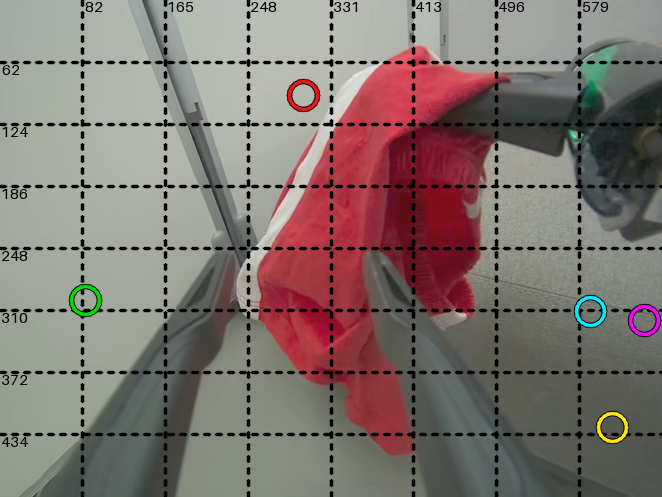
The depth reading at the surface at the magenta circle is 0.284 m.
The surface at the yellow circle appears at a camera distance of 0.318 m.
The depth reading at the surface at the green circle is 0.527 m.
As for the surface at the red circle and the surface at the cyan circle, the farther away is the surface at the red circle.
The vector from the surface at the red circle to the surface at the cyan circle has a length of 0.802 m.
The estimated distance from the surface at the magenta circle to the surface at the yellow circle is 0.110 m.
